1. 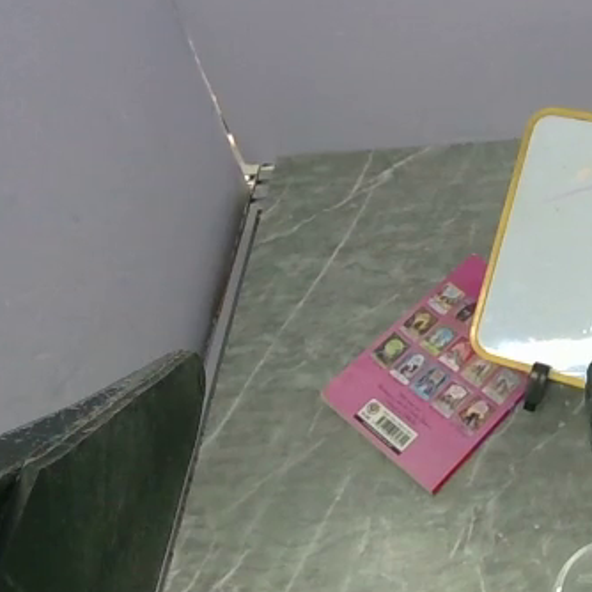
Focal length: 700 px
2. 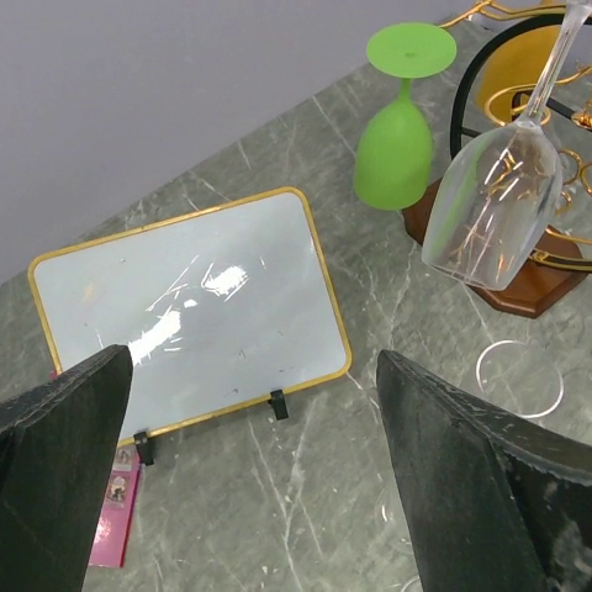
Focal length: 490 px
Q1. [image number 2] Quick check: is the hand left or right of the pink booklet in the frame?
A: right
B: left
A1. A

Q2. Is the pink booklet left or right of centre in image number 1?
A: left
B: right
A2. B

